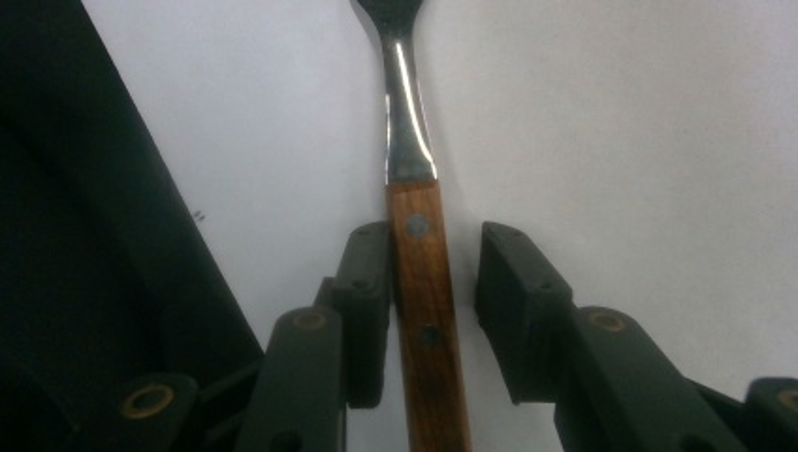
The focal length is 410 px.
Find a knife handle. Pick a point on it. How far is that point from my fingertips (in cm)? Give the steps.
Where the fingertips would meet: pixel (430, 257), depth ≈ 11.2 cm
Knife handle: pixel (424, 306), depth ≈ 8.4 cm
Forward = object depth - fingertip depth = 8.4 - 11.2 = -2.8 cm
Right of the fingertips ≈ -0.3 cm
Down from the fingertips ≈ 0.8 cm
Total distance = √(forward² + right² + down²) = √((-2.8)² + (-0.3)² + 0.8²) = 2.9 cm
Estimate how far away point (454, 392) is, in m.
0.084
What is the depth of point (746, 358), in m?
0.109
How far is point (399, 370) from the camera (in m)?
0.104
